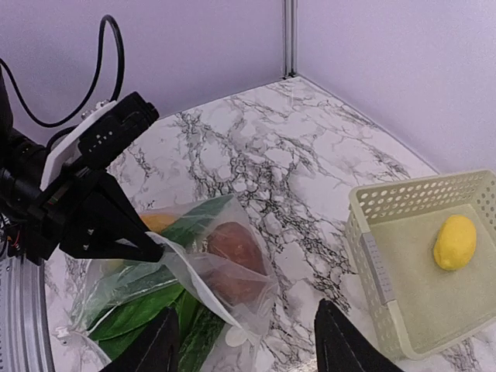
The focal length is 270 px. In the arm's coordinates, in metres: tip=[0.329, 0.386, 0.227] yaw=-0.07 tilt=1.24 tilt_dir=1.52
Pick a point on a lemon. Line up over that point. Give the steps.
Lemon: at (457, 238)
Spot straight below the gripper: (255, 368)
Offset right in the image ~ 0.271 m
Offset up in the image ~ 0.105 m
Image right, in the arm's axes = (cos(yaw), sin(yaw)) = (cos(-0.07), sin(-0.07)) = (0.998, -0.070)
Image up, in the arm's axes = (-sin(yaw), cos(yaw)) = (0.070, 0.998)
Move = offset right * image right + offset up * image up = 0.271 * (0.998, -0.070) + 0.105 * (0.070, 0.998) = (0.278, 0.086) m
New position = tip + move = (0.329, 0.386) + (0.278, 0.086) = (0.607, 0.472) m
Length of the move = sqrt(0.278**2 + 0.086**2) = 0.291 m
Already lined up (within 0.02 m)? 0.291 >= 0.02, so no
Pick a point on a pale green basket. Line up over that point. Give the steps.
Pale green basket: at (426, 308)
Spot straight below the gripper: (255, 368)
Offset right in the image ~ 0.223 m
Offset up in the image ~ 0.040 m
Image right, in the arm's axes = (cos(yaw), sin(yaw)) = (cos(-0.07), sin(-0.07)) = (0.998, -0.070)
Image up, in the arm's axes = (-sin(yaw), cos(yaw)) = (0.070, 0.998)
Move = offset right * image right + offset up * image up = 0.223 * (0.998, -0.070) + 0.040 * (0.070, 0.998) = (0.225, 0.024) m
New position = tip + move = (0.329, 0.386) + (0.225, 0.024) = (0.554, 0.410) m
Length of the move = sqrt(0.225**2 + 0.024**2) = 0.226 m
Already lined up (within 0.02 m)? 0.226 >= 0.02, so no
